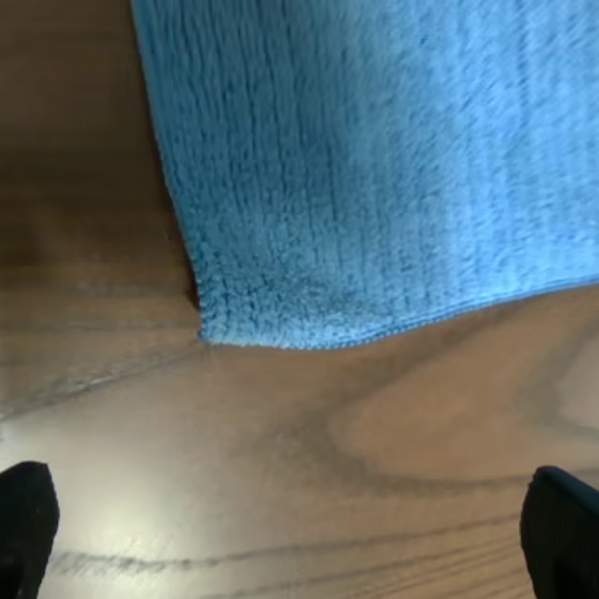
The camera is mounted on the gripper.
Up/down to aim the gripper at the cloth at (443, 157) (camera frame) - Up.
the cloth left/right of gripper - Right.
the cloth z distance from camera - 0.175 m.
